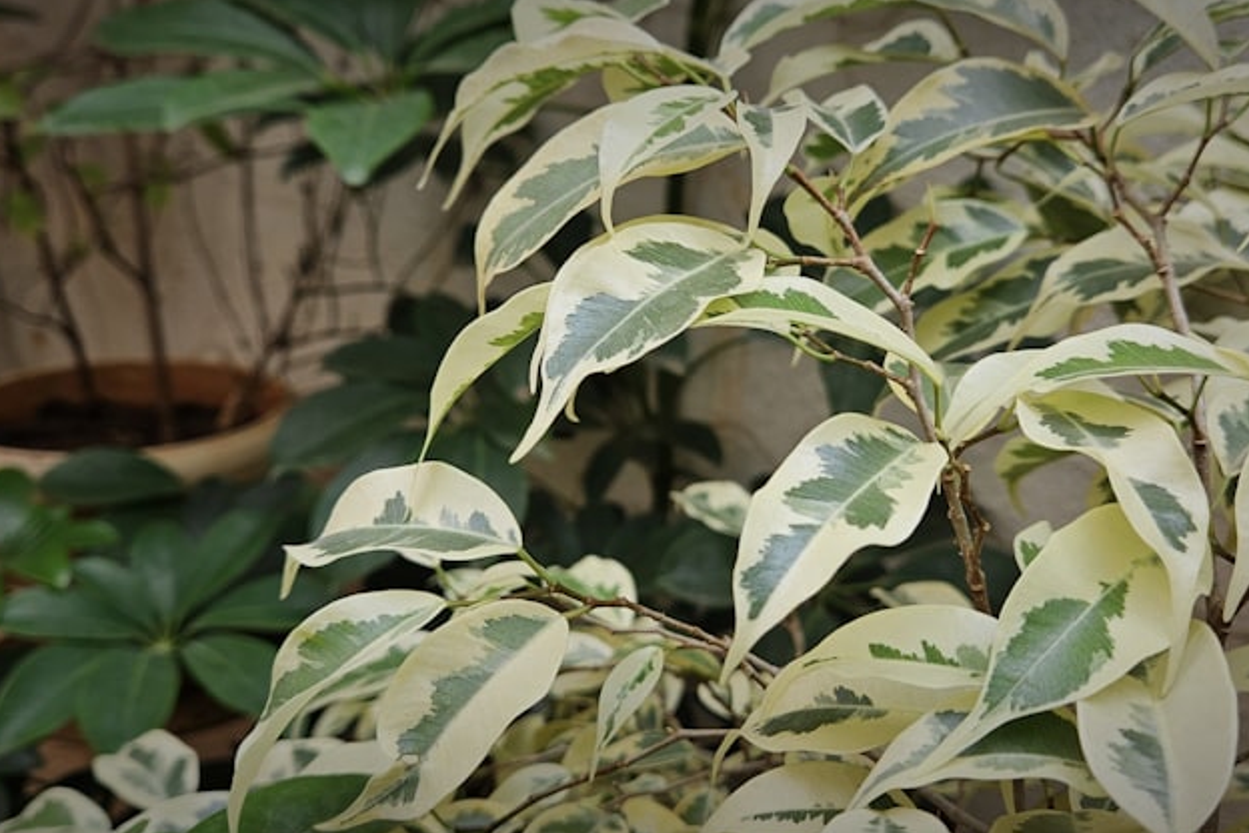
* **the white and green leaf at (825,517) depth from viewpoint:** 37.3 centimeters
